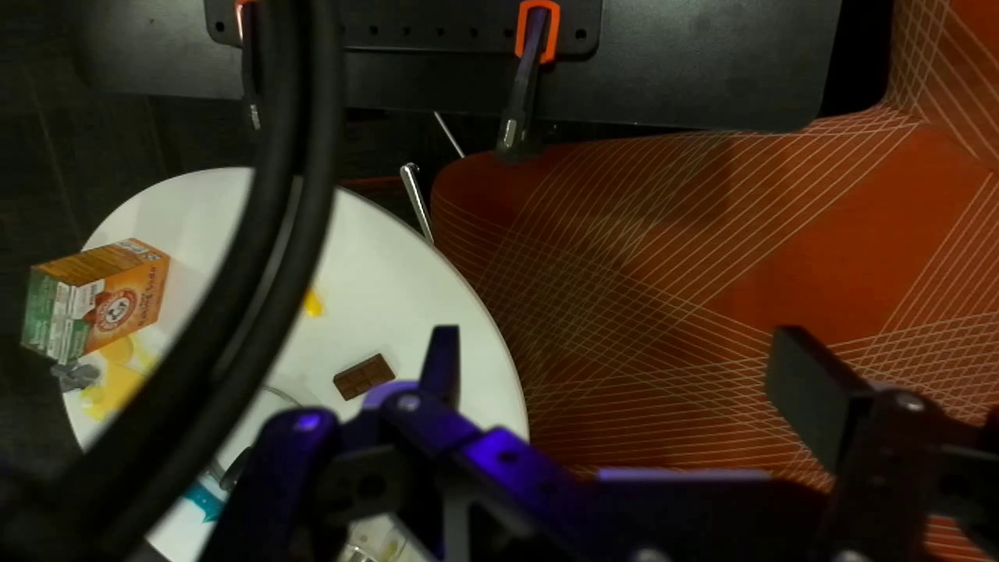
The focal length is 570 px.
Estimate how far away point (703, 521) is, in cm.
8.6
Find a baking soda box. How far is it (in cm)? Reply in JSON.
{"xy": [95, 289], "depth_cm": 55.9}
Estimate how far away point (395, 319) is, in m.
0.615
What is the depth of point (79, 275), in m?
0.549
